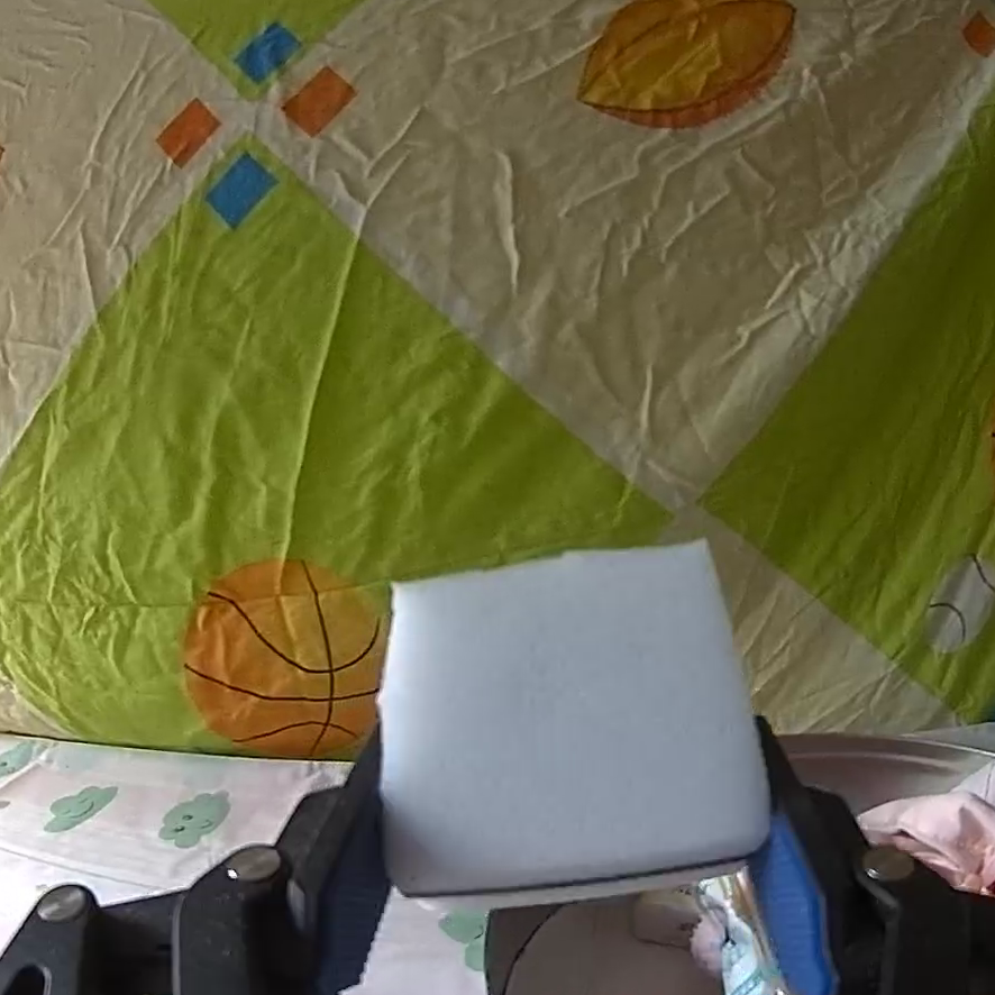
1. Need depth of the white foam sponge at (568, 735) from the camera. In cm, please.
about 10 cm
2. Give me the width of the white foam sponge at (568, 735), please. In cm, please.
about 6 cm
